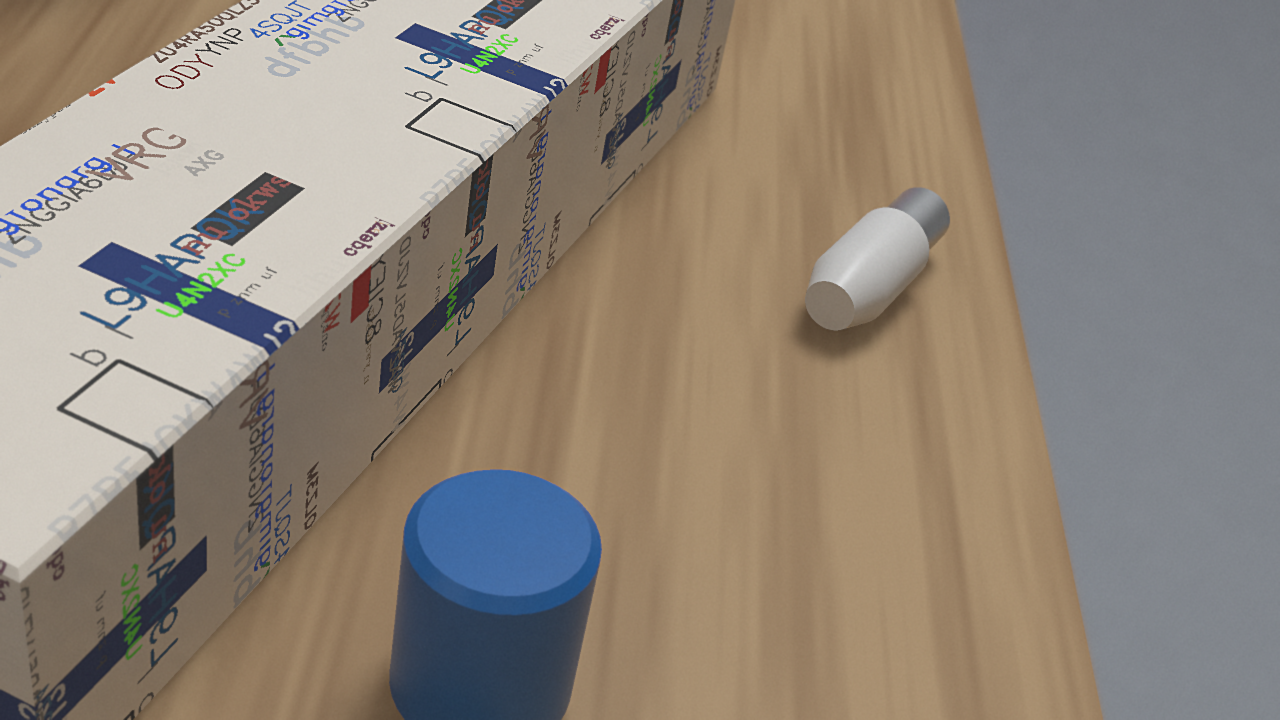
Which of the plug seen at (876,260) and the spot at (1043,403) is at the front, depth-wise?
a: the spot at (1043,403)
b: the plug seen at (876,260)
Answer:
b: the plug seen at (876,260)
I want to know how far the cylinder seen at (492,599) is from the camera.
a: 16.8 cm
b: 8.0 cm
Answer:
a: 16.8 cm
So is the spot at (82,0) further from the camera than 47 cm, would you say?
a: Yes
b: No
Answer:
b: No
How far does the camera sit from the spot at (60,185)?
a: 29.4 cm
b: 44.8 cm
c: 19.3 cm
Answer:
c: 19.3 cm
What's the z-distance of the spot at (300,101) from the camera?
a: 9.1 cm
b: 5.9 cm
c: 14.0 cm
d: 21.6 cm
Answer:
d: 21.6 cm
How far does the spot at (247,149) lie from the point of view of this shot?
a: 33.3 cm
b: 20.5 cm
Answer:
b: 20.5 cm
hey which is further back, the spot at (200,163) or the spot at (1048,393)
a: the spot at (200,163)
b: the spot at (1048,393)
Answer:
b: the spot at (1048,393)
